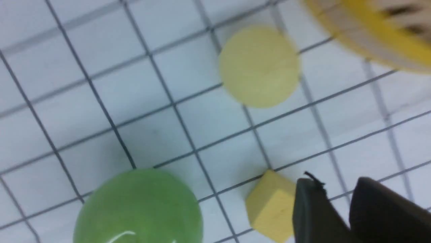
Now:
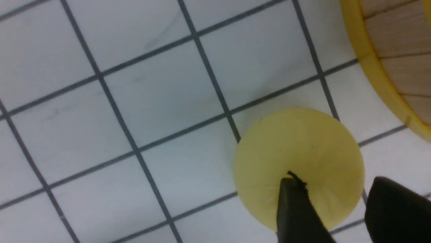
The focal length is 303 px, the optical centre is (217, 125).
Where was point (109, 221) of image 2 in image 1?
[128, 110]
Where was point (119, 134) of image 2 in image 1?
[133, 49]
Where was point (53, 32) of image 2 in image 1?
out of view
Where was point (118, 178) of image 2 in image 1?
[133, 80]
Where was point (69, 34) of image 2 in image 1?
out of view
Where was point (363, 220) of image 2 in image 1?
on the gripper
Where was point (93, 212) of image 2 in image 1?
[117, 104]
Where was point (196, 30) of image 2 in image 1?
out of view
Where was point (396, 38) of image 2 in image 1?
out of view
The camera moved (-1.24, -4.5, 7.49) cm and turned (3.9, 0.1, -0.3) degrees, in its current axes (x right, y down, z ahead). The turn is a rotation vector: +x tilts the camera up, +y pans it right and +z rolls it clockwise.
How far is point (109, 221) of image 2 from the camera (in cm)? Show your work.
Match in image 1: (128, 110)
Lens distortion: small
Without the rotation = (128, 110) rotated by (-3.9, -0.1, 0.3) degrees = (128, 130)
Disparity in y = 130 - 221 = -91 px
Pixels from centre = 130 - 125 = 5 px
Depth = (focal length · move down - pixels from centre · move ahead) / disparity = (303 · (-4.5) - 5 · 7.49) / (-91) = (-1363.5 - 37.45) / (-91) = -1400.95 / (-91) = 15.4 cm
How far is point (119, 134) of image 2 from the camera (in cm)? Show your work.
Match in image 1: (133, 49)
Lens distortion: small
Without the rotation = (133, 49) rotated by (-3.9, -0.1, 0.3) degrees = (134, 70)
Disparity in y = 70 - 134 = -64 px
Pixels from centre = 70 - 125 = -55 px
Depth = (focal length · move down - pixels from centre · move ahead) / disparity = (303 · (-4.5) - (-55) · 7.49) / (-64) = (-1363.5 - (-411.95)) / (-64) = -951.55 / (-64) = 14.9 cm
